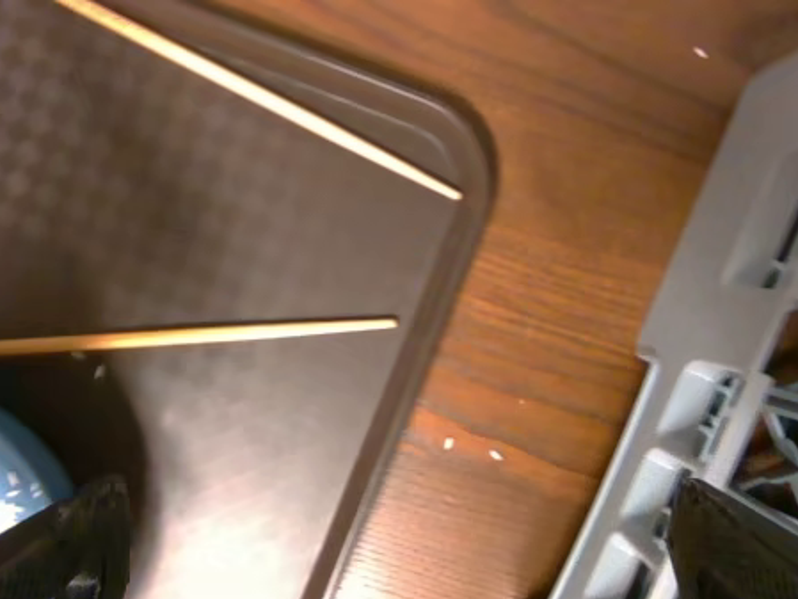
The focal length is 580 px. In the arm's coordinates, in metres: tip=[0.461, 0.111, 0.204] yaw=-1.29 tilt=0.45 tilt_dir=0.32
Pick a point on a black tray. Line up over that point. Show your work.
Black tray: pixel (96, 201)
Where the gripper would land: (418, 391)
Gap right in the picture ~ -0.173 m
Gap up in the picture ~ 0.101 m
Picture right, in the arm's axes = (cos(yaw), sin(yaw)) = (cos(-1.29), sin(-1.29)) = (0.277, -0.961)
Picture up, in the arm's axes = (-sin(yaw), cos(yaw)) = (0.961, 0.277)
Move = gap right * picture right + gap up * picture up = -0.173 * (0.277, -0.961) + 0.101 * (0.961, 0.277) = (0.049, 0.194) m
Goal = tip + move = (0.461, 0.111) + (0.049, 0.194) = (0.510, 0.305) m
Distance to move = sqrt(0.049**2 + 0.194**2) = 0.200 m
Lined up before the move (within 0.02 m)? 0.200 >= 0.02, so no
